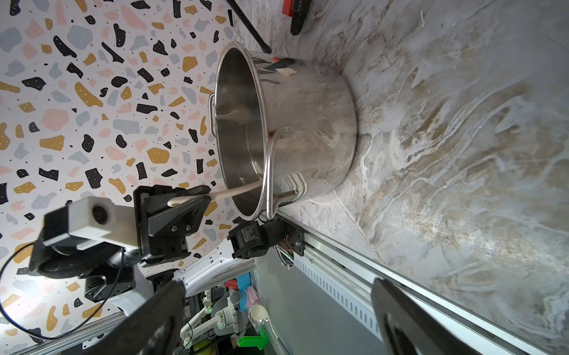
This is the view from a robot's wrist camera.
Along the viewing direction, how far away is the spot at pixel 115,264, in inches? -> 11.9 inches.
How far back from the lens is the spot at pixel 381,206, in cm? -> 30.1 centimeters.
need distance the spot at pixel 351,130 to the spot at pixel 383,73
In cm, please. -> 8.0 centimeters.
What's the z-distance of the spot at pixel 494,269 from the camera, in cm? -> 20.0 centimeters.
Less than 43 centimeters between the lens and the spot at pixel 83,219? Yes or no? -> Yes.
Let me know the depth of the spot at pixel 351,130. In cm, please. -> 30.2 centimeters.
